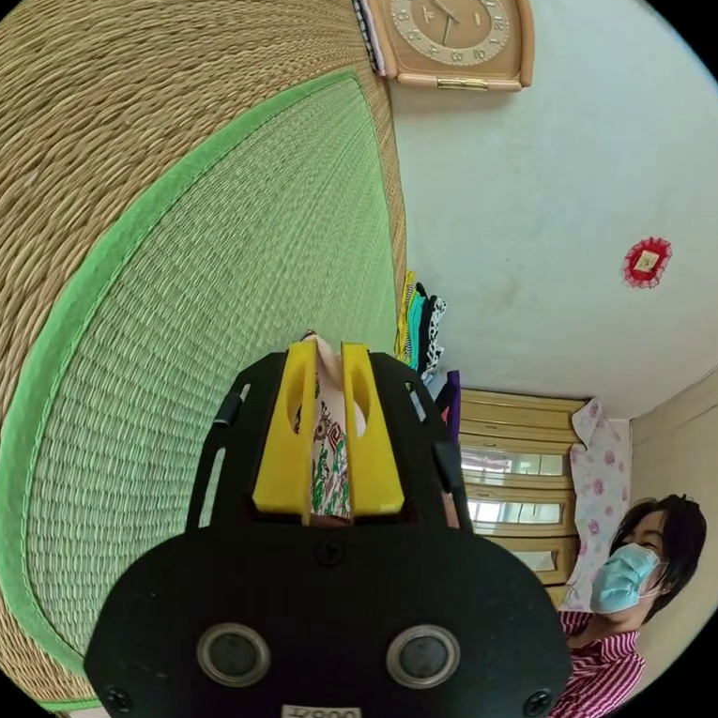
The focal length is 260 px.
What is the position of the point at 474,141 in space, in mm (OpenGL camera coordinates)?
(392, 690, -629)

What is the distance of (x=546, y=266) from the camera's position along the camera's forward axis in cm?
99.6

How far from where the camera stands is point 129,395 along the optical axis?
3.57 inches

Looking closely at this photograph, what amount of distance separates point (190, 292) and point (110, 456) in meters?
0.095

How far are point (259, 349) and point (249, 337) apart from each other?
17mm

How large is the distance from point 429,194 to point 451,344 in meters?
1.092

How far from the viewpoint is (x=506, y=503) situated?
1.790 metres

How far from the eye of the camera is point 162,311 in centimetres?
10.7

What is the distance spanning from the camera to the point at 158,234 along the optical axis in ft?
0.310

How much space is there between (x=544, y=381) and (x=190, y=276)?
245.5 centimetres

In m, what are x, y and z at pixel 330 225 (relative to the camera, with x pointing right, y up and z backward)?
(-0.033, 0.171, -0.309)

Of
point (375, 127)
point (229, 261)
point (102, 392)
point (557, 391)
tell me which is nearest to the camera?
point (102, 392)

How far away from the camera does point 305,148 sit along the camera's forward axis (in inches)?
8.45

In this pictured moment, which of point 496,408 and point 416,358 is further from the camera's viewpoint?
point 496,408

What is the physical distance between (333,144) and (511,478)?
2414mm

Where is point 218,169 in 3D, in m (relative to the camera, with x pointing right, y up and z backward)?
(-0.084, 0.117, -0.120)

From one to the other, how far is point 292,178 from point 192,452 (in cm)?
24.1

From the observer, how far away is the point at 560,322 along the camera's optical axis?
1.285 m

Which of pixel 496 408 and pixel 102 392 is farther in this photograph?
pixel 496 408

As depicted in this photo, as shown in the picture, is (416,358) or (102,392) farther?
(416,358)

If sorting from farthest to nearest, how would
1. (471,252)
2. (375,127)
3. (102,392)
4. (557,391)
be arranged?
1. (557,391)
2. (471,252)
3. (375,127)
4. (102,392)

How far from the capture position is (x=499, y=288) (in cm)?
120.4

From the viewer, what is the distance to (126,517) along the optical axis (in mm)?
82
